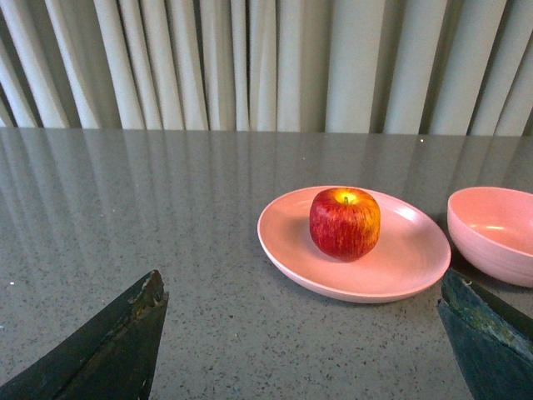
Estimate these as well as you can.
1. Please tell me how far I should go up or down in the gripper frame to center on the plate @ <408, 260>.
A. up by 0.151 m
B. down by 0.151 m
B. down by 0.151 m
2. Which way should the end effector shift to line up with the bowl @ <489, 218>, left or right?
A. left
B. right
B. right
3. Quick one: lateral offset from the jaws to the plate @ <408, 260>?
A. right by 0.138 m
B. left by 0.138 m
A. right by 0.138 m
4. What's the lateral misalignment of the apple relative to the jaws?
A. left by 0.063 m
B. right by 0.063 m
B. right by 0.063 m
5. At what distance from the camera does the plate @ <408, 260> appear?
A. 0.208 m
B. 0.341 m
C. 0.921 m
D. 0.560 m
B. 0.341 m
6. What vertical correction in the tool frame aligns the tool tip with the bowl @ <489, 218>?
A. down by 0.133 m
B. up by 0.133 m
A. down by 0.133 m
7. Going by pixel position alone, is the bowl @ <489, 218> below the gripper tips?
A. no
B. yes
A. no
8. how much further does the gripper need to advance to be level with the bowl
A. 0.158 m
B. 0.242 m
B. 0.242 m
